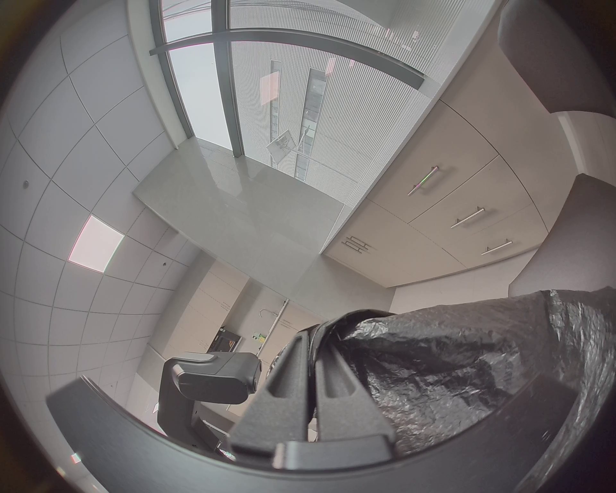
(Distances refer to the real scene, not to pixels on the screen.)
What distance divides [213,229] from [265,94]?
1.101 m

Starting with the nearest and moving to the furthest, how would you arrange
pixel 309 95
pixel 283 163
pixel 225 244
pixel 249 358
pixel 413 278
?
pixel 249 358
pixel 309 95
pixel 413 278
pixel 225 244
pixel 283 163

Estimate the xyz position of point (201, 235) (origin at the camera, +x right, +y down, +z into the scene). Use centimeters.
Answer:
(-86.4, -9.2, 122.2)

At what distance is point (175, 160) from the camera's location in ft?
4.551

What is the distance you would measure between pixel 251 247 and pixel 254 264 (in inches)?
5.48

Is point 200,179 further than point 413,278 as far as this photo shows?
Yes

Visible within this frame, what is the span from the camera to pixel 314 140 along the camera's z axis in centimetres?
109.4

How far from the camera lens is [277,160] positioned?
133.7cm

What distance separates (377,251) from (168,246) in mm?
2750

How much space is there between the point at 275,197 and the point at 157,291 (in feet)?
8.428

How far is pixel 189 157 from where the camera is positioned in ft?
4.692

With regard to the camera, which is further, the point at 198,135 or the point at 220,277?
the point at 220,277

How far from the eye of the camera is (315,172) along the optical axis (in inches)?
54.25

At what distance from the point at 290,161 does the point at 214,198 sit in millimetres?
755

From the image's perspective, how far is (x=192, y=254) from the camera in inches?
105.26

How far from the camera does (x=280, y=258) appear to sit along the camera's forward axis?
1286 mm

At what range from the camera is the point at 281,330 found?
7.689ft

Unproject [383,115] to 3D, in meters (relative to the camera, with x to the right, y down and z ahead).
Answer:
(0.411, -0.705, 0.706)

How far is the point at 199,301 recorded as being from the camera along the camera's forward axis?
93.41 inches

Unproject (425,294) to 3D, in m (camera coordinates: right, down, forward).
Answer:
(0.825, 0.335, 0.992)

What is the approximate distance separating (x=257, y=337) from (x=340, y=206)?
2.424 m

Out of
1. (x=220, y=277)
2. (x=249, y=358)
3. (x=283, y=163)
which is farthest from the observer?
(x=220, y=277)

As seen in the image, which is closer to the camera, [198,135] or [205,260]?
[198,135]
